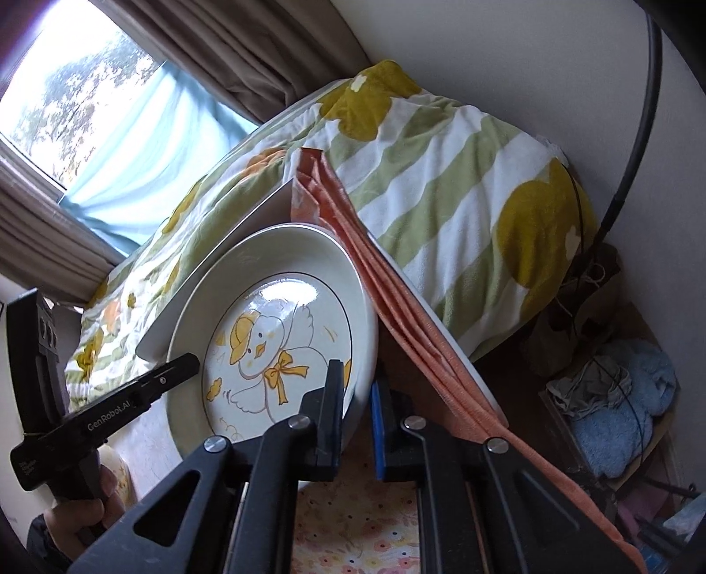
Camera-to-pixel (193, 217) range, in inches? Round it. Answer in JSON. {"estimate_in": 31}
Need the closer of pixel (436, 244) and pixel (260, 328) to the camera. Answer in JSON. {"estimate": "pixel (260, 328)"}
So how far away from us is pixel (502, 107) in this picture, in inches? Round it. Answer in JSON. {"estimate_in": 19}
How far from the camera would you say pixel (464, 296) is, in inches? Round it. Answer in JSON. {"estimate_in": 13}
Is pixel (242, 90) more than 20in from where the picture was taken? Answer in JSON. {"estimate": true}
